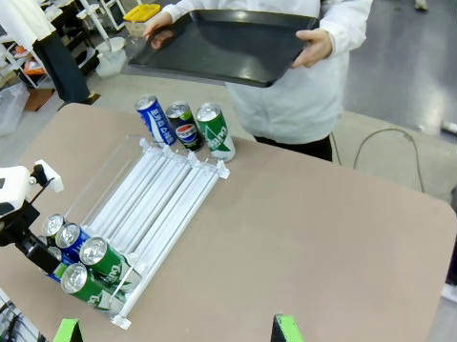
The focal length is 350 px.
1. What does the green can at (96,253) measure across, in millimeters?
That'd be about 49 millimeters.
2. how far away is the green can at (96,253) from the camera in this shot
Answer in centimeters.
Maybe 54.3 centimeters.
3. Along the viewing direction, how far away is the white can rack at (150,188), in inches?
Roughly 30.1 inches from the viewpoint.
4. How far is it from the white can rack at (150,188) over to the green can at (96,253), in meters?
About 0.262 meters, straight-line.
